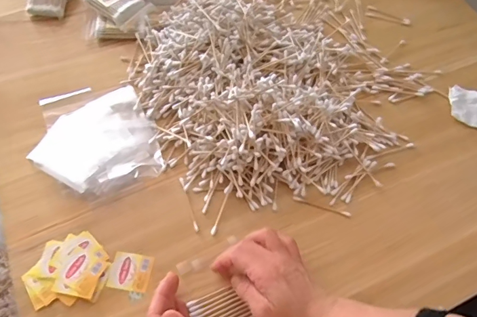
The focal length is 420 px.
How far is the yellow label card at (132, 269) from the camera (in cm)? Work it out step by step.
Opposite edges: (108, 270), (150, 278)
Actual size ≈ 4.7 cm
Size in pixels = √((150 − 108)² + (278 − 270)²) = 43 px
Distance from the camera = focal length × actual size ÷ size in pixels = 420 × 4.7 ÷ 43 = 45.9 cm
